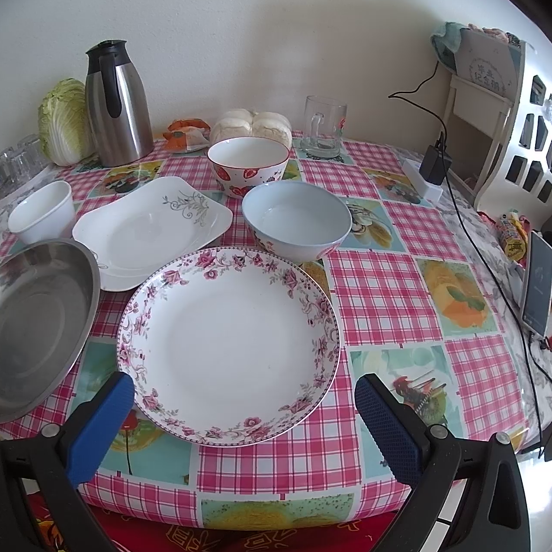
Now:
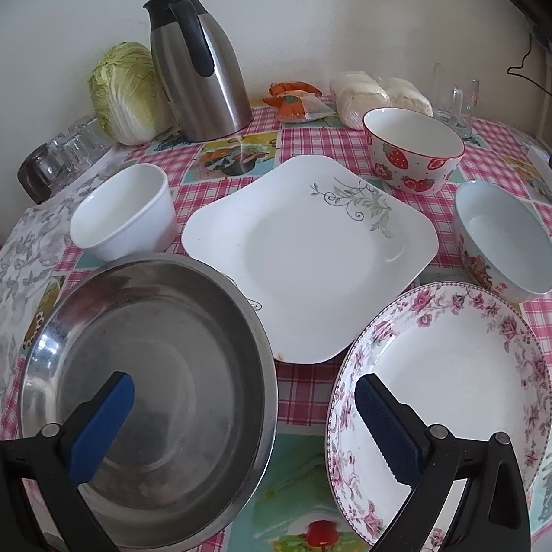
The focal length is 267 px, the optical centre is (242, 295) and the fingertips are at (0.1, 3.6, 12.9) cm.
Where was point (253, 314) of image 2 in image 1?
[96, 267]
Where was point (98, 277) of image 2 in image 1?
[20, 255]
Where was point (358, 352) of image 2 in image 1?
[150, 286]
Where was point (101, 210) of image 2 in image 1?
[30, 211]
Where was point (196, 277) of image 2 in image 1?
[75, 252]
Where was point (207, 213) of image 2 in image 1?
[92, 215]
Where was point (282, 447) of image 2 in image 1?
[106, 352]
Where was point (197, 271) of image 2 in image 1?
[75, 247]
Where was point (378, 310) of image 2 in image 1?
[167, 262]
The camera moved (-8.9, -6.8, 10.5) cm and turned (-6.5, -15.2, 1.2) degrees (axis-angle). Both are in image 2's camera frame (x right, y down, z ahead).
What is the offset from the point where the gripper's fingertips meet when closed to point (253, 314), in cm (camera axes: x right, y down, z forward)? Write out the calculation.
In image 1: (96, 267)
Lens distortion: too large to triangulate
Depth by eye ≈ 16.3 cm
Right of the camera = (x − centre x) × depth ÷ focal length = (253 − 242) × 16.3 ÷ 267 = 0.7 cm
Down from the camera = (y − centre y) × depth ÷ focal length = (314 − 295) × 16.3 ÷ 267 = 1.2 cm
Offset = (right, down, depth) − fingertips = (0.7, 1.2, 16.3) − (0.1, 3.6, 12.9) = (0.6, -2.4, 3.4) cm
Between the fingers? no
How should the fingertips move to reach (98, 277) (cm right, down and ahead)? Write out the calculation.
In image 1: (20, 255)
Lens distortion: too large to triangulate
Depth by eye ≈ 22.0 cm
Right of the camera ≈ -13.2 cm
Down from the camera ≈ -1.7 cm
Offset = (right, down, depth) − fingertips = (-13.2, -1.7, 22.0) − (0.1, 3.6, 12.9) = (-13.3, -5.3, 9.1) cm
Between the fingers? no
